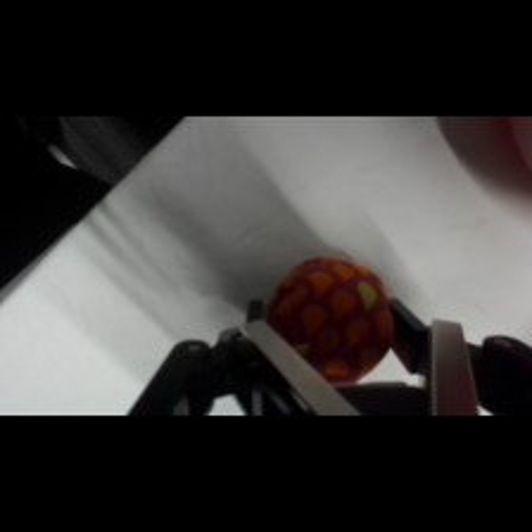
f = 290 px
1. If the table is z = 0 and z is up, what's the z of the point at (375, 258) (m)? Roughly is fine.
about 0.00m
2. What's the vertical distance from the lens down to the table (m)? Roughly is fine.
about 0.16m
